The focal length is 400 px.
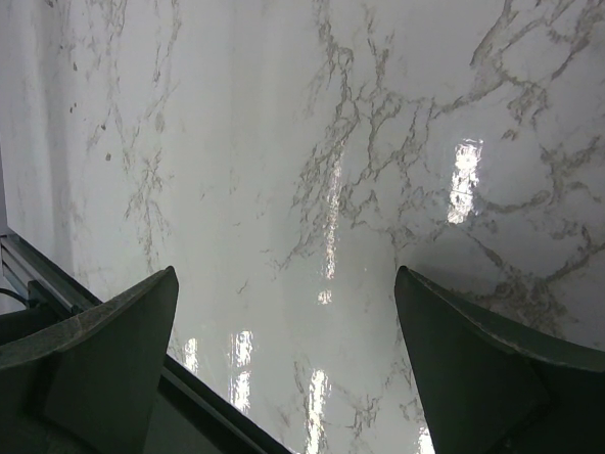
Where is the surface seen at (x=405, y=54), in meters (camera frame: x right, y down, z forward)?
(0.037, -0.062, 0.143)

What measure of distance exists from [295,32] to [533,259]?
13.3cm

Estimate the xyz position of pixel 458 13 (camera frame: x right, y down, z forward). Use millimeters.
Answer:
(51, -69, 129)

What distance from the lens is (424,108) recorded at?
14.1cm

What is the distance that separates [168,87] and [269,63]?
96mm

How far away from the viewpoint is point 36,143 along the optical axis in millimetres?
472

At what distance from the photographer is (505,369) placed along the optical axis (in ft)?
0.25

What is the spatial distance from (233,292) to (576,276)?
0.547 ft

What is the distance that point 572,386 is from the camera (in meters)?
0.06

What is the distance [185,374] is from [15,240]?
521 mm

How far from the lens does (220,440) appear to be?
10.21 inches

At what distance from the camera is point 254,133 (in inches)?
7.97

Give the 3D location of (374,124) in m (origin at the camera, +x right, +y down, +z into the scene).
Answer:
(0.028, -0.040, 0.155)

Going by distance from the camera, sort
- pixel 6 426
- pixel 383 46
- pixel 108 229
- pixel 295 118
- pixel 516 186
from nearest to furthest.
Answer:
pixel 6 426, pixel 516 186, pixel 383 46, pixel 295 118, pixel 108 229

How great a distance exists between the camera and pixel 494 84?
4.92 inches

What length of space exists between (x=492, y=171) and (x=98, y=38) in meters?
0.33

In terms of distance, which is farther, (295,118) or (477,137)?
(295,118)

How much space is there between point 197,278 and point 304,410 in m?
0.10

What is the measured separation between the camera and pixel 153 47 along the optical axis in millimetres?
261

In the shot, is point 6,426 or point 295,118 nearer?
point 6,426

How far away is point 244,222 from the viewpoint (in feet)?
0.71

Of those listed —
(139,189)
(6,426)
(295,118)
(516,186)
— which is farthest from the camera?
(139,189)

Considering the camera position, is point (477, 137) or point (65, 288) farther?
point (65, 288)
